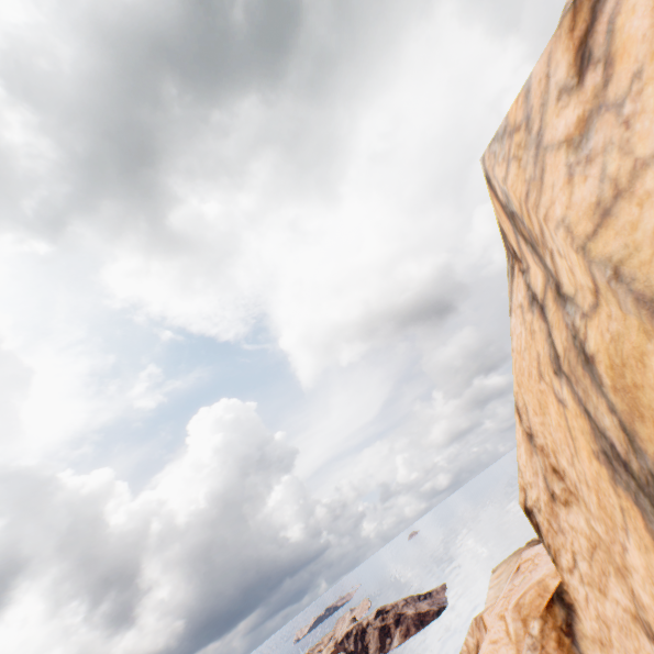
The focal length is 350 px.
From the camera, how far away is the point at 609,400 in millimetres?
2663

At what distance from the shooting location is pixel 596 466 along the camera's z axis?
3.40 metres

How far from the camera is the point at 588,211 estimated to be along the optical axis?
7.86 feet

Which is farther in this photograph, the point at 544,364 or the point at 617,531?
the point at 544,364

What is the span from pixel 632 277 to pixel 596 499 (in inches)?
116

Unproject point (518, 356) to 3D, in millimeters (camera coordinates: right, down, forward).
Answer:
(3209, 494, 5754)

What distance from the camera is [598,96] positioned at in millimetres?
2215

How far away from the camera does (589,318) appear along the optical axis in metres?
2.77

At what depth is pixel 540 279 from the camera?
415cm

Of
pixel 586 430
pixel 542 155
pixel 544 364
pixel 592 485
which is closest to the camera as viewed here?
pixel 542 155

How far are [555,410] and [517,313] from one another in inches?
75.3

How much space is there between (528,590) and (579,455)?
8496 mm

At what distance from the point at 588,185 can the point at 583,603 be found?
226 inches

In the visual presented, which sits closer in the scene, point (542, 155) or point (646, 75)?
point (646, 75)

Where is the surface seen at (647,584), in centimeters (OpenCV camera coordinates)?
(283, 225, 301)

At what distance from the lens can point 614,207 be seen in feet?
6.96

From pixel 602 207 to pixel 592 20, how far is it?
1.19 metres

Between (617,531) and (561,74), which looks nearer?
(561,74)

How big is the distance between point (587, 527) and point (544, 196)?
13.8 ft

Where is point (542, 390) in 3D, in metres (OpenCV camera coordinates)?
(2.85, 0.83, 4.54)

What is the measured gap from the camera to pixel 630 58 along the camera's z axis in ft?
6.32

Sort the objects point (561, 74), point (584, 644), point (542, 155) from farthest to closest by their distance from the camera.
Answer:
point (584, 644), point (542, 155), point (561, 74)

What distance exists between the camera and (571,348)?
323 cm
